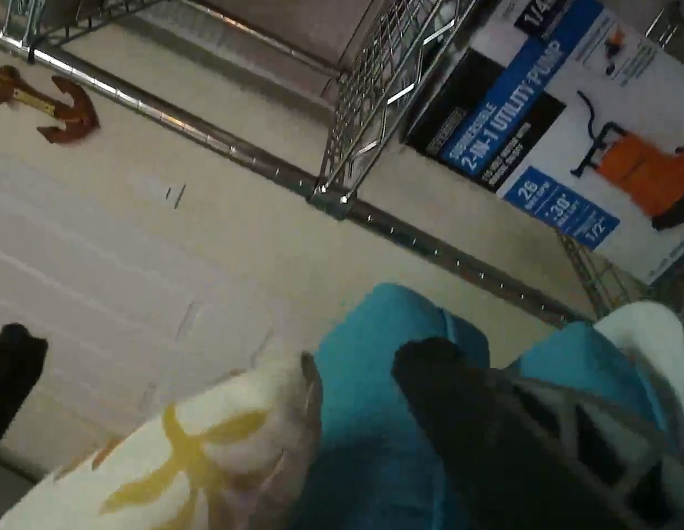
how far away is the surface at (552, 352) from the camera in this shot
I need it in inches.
12.5 inches.

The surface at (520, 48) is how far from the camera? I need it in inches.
19.0 inches.

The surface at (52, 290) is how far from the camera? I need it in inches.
52.3 inches.

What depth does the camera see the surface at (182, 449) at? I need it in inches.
6.0 inches.

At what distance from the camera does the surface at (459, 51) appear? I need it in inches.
19.4 inches.

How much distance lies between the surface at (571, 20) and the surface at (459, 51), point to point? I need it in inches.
3.8 inches.

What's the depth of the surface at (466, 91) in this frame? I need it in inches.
20.1 inches.

